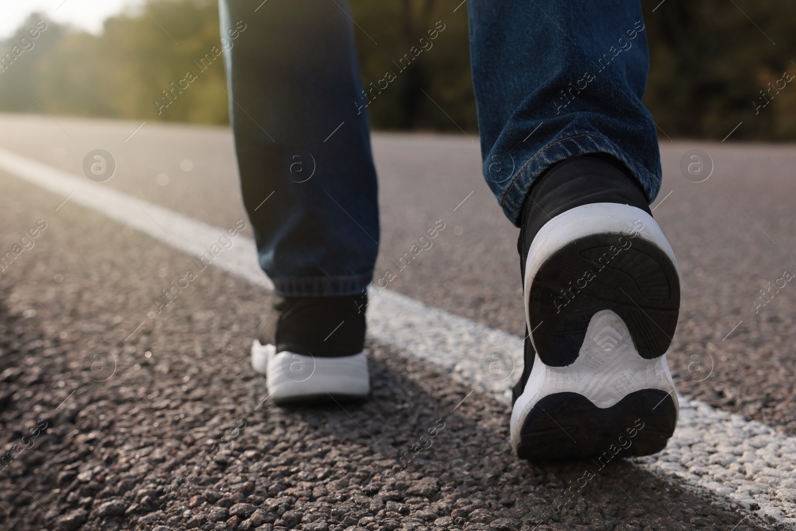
line length the black sneaker seen at (595, 318) to the denim cuff seen at (566, 152): 118 millimetres
the denim cuff seen at (566, 152) distance to camera: 668 millimetres
the black sneaker seen at (595, 318) depth value: 647 millimetres
the white rubber sole seen at (595, 371) camera distance: 656 millimetres
